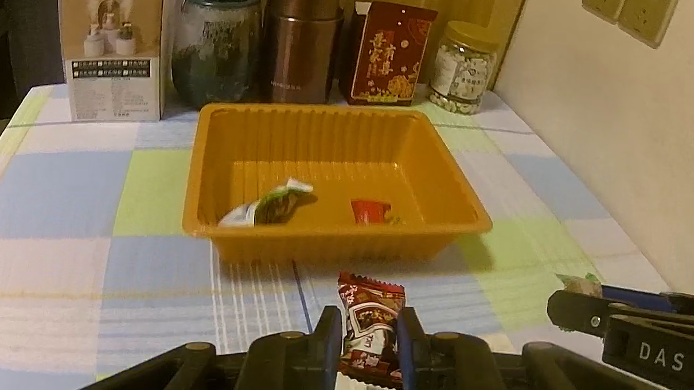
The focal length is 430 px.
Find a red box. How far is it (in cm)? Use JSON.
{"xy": [388, 56], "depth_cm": 60.7}
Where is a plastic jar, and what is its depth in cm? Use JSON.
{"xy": [461, 70], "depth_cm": 65.8}
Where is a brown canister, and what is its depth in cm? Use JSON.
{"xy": [303, 38], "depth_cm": 54.1}
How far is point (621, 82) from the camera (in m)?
0.539
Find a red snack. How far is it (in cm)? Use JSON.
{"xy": [368, 211], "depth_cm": 42.5}
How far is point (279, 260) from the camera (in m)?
0.384
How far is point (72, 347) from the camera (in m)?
0.265
